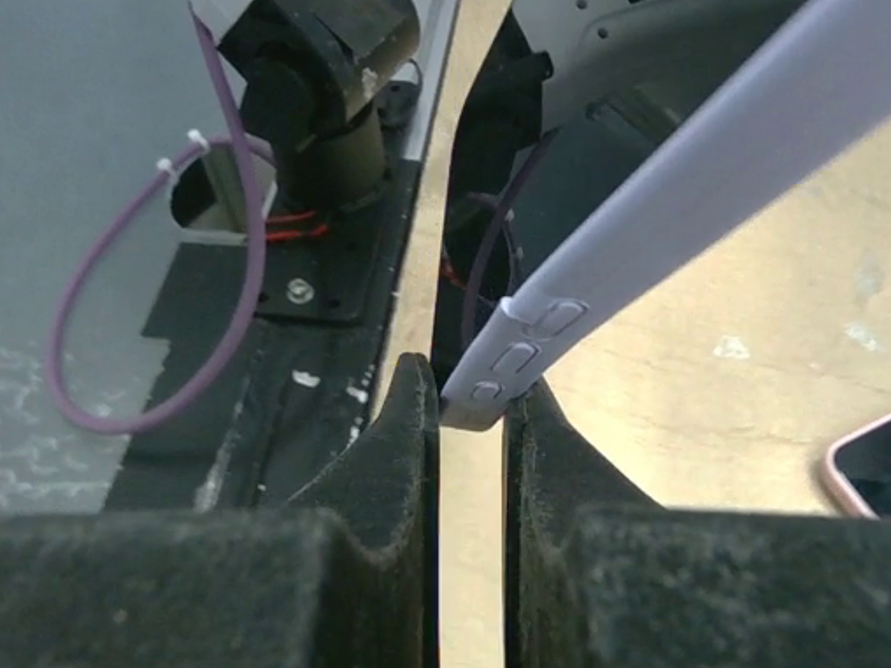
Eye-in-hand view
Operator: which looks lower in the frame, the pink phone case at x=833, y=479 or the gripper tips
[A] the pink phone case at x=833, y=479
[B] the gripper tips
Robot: [A] the pink phone case at x=833, y=479
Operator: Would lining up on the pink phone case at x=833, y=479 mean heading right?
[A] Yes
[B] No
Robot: [A] Yes
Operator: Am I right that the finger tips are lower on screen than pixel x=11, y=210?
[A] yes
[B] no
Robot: [A] yes
